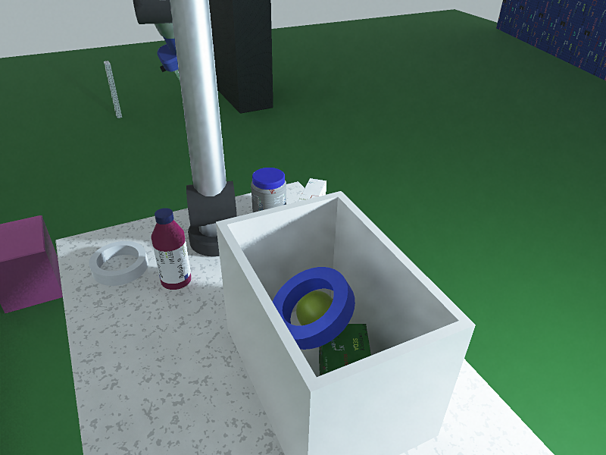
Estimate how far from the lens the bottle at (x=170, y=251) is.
I'd say 81.7 centimeters.

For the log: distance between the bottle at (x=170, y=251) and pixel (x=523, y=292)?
approx 157.0 centimeters

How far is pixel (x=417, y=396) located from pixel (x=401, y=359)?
Just about 9.5 centimeters.

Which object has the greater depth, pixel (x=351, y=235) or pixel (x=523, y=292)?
Pixel (x=523, y=292) is further away.

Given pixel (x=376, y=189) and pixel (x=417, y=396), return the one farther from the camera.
Probably pixel (x=376, y=189).

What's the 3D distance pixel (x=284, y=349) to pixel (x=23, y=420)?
It's about 131.9 centimeters.

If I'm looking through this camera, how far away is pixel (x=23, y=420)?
142.7 centimeters, roughly.

